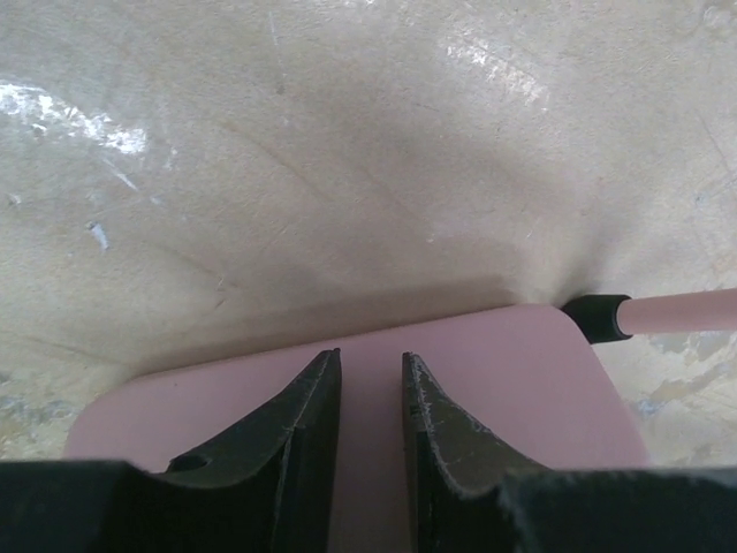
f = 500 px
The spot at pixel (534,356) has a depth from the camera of 158 mm.
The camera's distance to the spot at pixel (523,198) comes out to 174 mm.
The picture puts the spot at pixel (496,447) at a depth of 78 mm.
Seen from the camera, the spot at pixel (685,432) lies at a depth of 266 mm.
